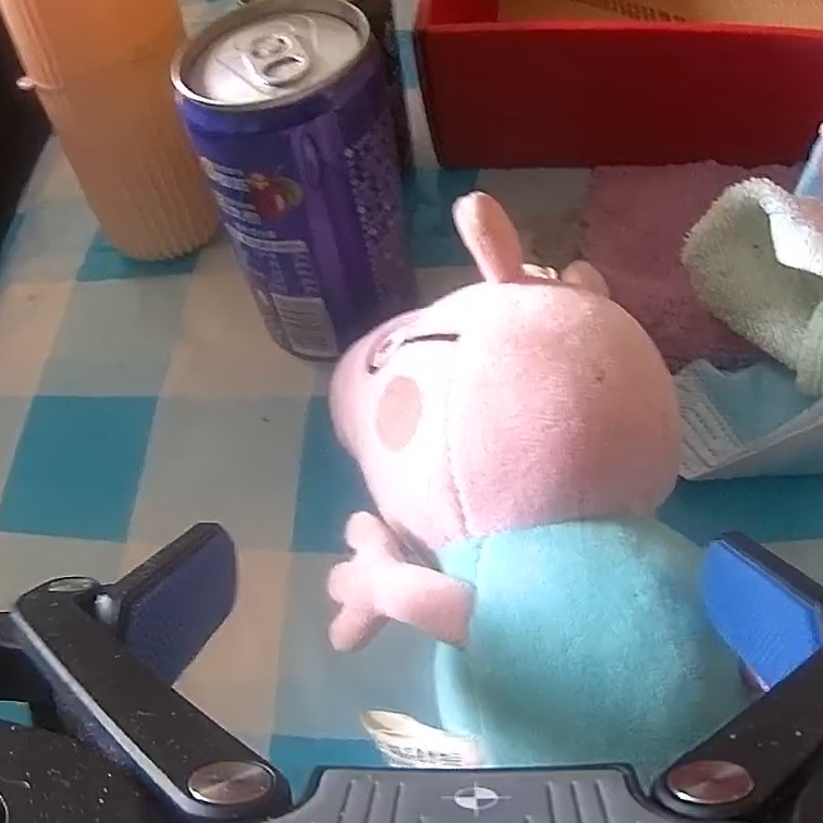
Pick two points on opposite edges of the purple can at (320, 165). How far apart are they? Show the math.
True span ≈ 5.2 cm
Opposite edges: (218, 206), (397, 135)
Span in the image = sqrt((397 - 218)^2 + (206 - 135)^2) = 193 px
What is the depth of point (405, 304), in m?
0.26
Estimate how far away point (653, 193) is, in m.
0.30
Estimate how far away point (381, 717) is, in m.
0.20
